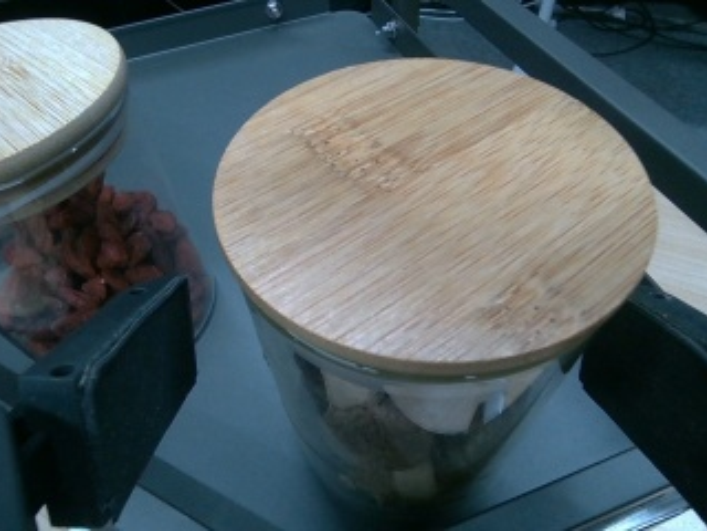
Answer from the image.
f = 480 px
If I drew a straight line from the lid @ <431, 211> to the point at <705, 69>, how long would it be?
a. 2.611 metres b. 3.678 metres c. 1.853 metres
c. 1.853 metres
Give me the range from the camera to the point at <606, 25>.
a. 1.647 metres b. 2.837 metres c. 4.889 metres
a. 1.647 metres
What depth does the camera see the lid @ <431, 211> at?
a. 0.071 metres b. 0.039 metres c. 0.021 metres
a. 0.071 metres
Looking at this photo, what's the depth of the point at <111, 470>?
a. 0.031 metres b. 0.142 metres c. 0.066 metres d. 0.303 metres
c. 0.066 metres
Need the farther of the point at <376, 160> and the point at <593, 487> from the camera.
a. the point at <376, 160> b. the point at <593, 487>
b. the point at <593, 487>
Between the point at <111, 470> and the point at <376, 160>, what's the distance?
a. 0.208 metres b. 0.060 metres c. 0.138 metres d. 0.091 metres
b. 0.060 metres
